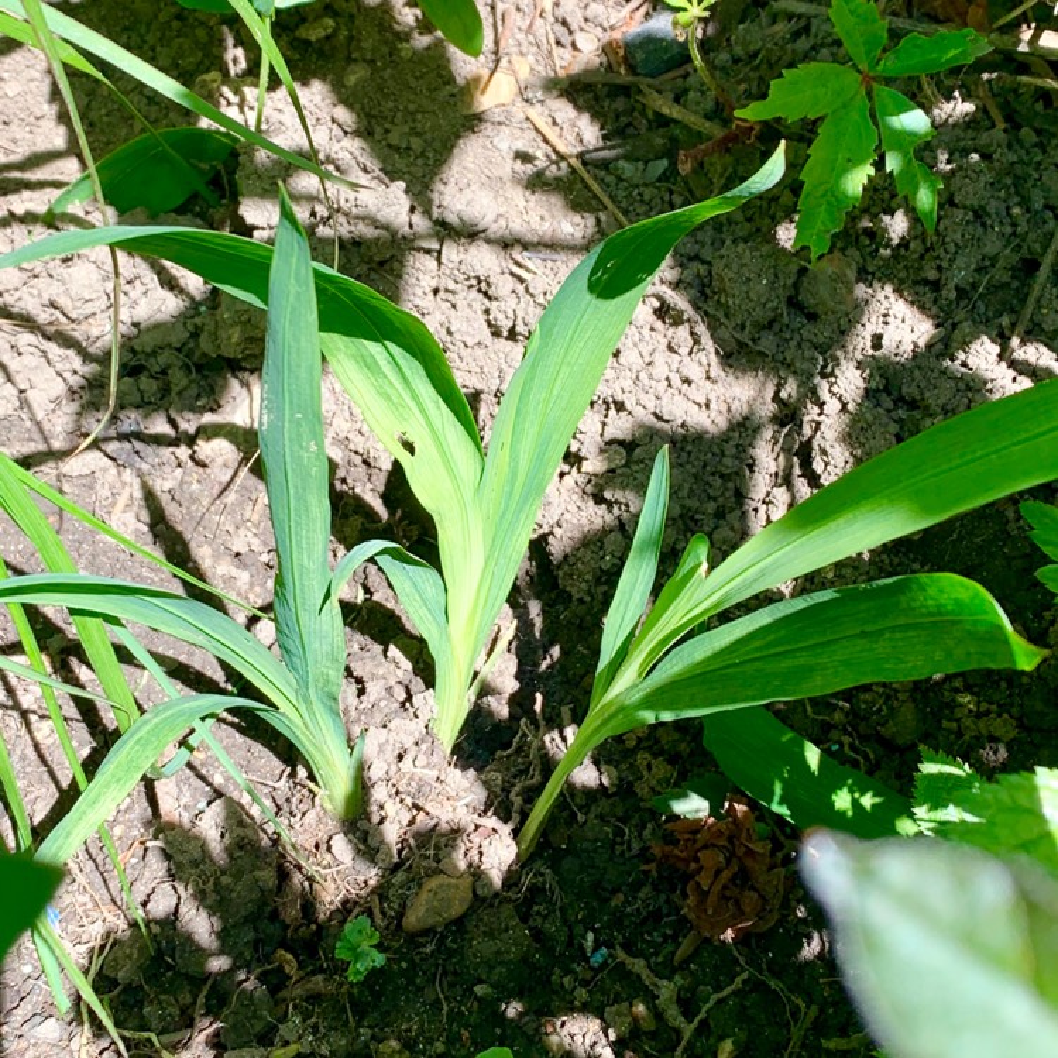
Is the narrow green leaf at <301, 469> located more distant from the camera compared to the small pebble at <438, 903>? no
What distance separates the small green sprout at <359, 948> from the camera in cm? Round it. 46cm
Kindly provide the distance between the small green sprout at <359, 948> and the surface at <440, 296>. Answer in cm. Round it. 23cm
Compute the depth of the broad green leaf at <806, 658> in camera coordinates. Answer in cm. Round it. 38cm
